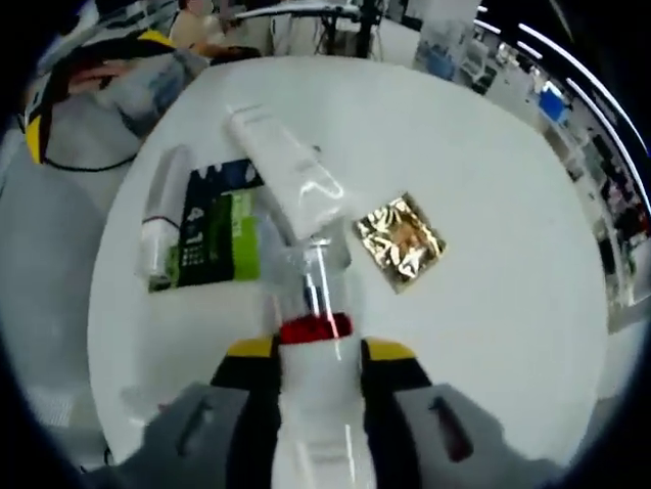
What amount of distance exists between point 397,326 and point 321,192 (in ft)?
0.35

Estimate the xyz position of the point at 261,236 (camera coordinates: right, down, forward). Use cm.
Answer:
(-4.6, -0.5, 14.8)

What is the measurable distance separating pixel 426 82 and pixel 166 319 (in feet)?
1.88

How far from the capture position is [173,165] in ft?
0.45

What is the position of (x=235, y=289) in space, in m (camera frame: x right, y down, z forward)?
(-0.061, 0.030, 0.135)

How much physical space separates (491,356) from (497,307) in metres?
0.05

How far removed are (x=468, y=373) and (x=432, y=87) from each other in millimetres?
493

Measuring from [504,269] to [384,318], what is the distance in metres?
0.14

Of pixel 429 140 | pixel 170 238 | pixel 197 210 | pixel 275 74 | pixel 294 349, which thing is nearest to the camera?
pixel 294 349

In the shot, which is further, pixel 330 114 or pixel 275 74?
pixel 275 74

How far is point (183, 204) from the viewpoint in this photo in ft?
0.49

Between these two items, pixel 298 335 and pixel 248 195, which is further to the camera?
pixel 248 195

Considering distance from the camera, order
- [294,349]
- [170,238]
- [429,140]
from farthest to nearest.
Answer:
[429,140] > [170,238] > [294,349]

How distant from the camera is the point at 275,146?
0.516 feet

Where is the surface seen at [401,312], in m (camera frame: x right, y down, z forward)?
(0.053, 0.048, 0.138)

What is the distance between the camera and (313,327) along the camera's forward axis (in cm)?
9.3

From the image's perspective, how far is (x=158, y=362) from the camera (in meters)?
0.10

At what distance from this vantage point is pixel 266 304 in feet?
0.44

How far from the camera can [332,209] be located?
0.14m

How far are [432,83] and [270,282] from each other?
20.37 inches

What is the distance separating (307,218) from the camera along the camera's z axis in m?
0.14

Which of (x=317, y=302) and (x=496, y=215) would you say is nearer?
(x=317, y=302)

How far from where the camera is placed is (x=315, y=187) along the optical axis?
0.478ft
